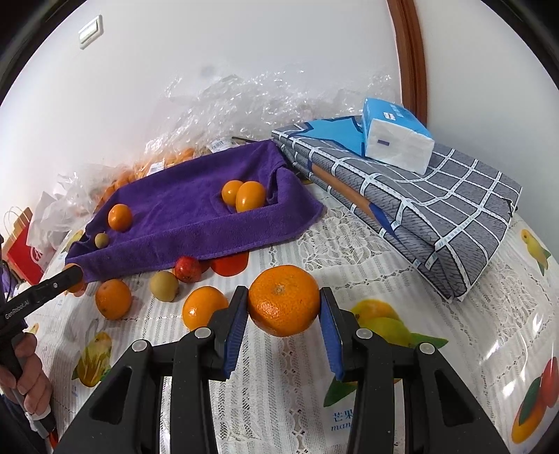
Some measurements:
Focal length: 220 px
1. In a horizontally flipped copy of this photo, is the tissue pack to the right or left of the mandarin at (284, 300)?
left
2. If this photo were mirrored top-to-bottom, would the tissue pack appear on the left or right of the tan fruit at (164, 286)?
right
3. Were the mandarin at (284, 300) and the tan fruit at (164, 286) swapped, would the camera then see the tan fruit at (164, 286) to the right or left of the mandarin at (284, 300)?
right
